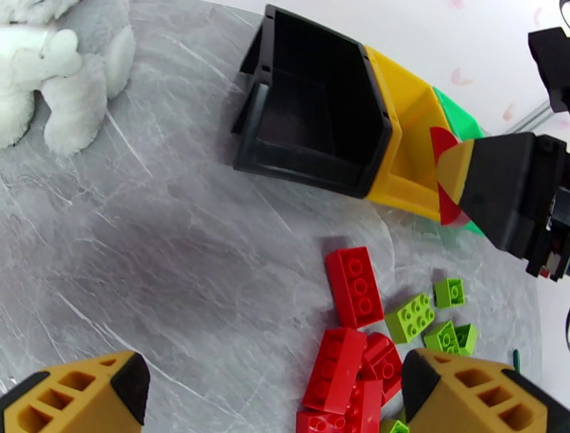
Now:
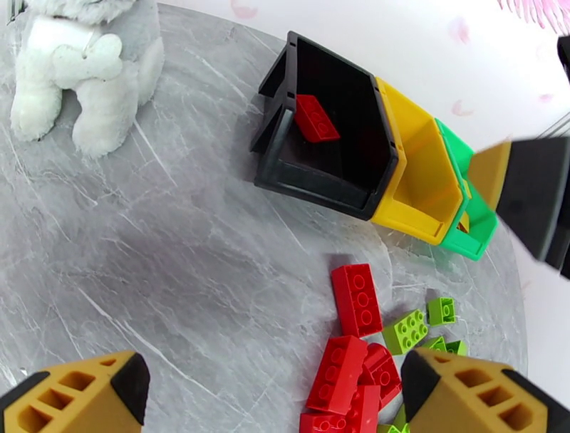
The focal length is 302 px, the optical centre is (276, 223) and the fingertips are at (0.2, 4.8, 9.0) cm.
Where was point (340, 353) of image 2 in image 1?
[337, 346]
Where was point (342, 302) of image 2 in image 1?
[338, 290]
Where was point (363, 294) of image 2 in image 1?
[360, 280]
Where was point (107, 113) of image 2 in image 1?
[74, 109]
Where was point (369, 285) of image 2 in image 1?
[367, 270]
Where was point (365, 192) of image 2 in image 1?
[357, 168]
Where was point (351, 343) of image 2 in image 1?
[348, 336]
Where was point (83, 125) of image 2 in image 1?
[53, 125]
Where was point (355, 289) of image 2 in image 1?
[351, 275]
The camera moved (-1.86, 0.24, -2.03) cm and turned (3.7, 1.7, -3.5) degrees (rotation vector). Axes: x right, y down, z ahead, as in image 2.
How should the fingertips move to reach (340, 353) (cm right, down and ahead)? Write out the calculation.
Match in image 1: (337, 346)
Lens distortion: too large to triangulate
Depth by eye ≈ 21.5 cm
Right of the camera ≈ 5.0 cm
Down from the camera ≈ 10.2 cm
Offset = (right, down, depth) - fingertips = (5.0, 10.2, 21.5) - (0.2, 4.8, 9.0) = (4.8, 5.4, 12.5) cm
Would closing now pinch that exact spot? no
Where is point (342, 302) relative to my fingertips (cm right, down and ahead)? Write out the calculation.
Match in image 1: (338, 290)
Lens distortion: small, but the parallax is too slight for a reliable depth
Depth by eye ≈ 24.7 cm
Right of the camera ≈ 5.7 cm
Down from the camera ≈ 6.8 cm
Offset = (right, down, depth) - fingertips = (5.7, 6.8, 24.7) - (0.2, 4.8, 9.0) = (5.5, 2.0, 15.7) cm
Would closing now pinch that exact spot? no
